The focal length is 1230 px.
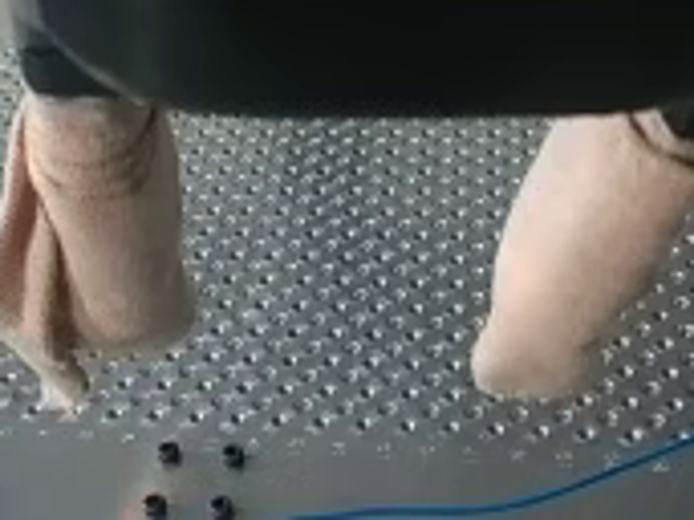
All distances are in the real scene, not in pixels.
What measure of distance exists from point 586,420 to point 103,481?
0.222 meters

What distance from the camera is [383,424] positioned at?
0.576 metres

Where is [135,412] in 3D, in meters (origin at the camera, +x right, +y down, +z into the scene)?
(-0.102, 0.073, 0.589)

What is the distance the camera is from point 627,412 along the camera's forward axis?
1.889ft

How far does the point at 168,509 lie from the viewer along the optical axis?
542 millimetres

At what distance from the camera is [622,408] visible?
577 mm

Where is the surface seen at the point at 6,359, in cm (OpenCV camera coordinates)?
(-17.4, 5.1, 62.2)

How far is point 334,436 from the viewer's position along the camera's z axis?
0.571 m

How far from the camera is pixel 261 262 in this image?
2.203ft

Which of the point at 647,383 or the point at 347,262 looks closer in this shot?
the point at 647,383

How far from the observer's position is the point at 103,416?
58.9 cm

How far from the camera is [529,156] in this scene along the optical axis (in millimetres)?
734

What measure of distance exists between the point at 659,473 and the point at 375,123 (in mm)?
308

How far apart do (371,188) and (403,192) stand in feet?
0.063

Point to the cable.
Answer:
(420, 509)

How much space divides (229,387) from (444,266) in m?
0.139
